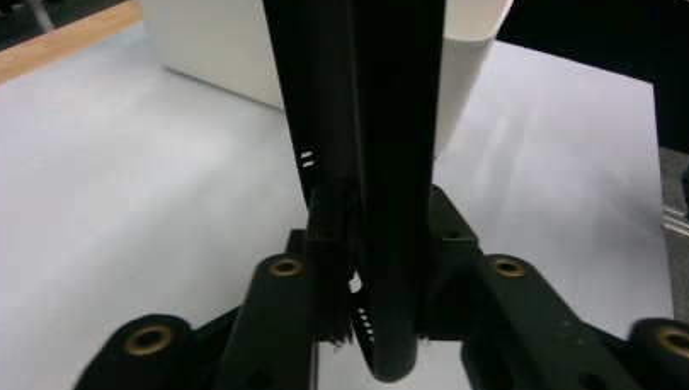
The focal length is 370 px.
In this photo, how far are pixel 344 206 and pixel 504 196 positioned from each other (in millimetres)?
191

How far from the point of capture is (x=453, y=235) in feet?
0.261

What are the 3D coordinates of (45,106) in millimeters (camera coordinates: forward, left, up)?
(285, 235, 69)

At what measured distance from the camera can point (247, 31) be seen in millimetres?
251

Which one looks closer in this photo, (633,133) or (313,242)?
(313,242)

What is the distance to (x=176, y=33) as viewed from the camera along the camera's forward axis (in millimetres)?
284

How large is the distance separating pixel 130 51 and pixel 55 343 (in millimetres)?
278

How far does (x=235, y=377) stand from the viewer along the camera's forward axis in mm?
48

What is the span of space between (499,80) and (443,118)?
0.495 ft

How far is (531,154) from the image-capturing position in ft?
0.927

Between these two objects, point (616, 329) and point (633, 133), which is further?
point (633, 133)

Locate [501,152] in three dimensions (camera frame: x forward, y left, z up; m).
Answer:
(0.281, -0.119, 0.032)

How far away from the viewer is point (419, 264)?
7.1cm

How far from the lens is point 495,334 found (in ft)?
0.205

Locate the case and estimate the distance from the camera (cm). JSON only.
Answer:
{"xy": [388, 164], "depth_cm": 5.8}

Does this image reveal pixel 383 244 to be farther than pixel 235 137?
No

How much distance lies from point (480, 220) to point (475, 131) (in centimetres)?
9.2

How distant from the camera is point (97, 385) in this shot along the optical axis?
49 millimetres
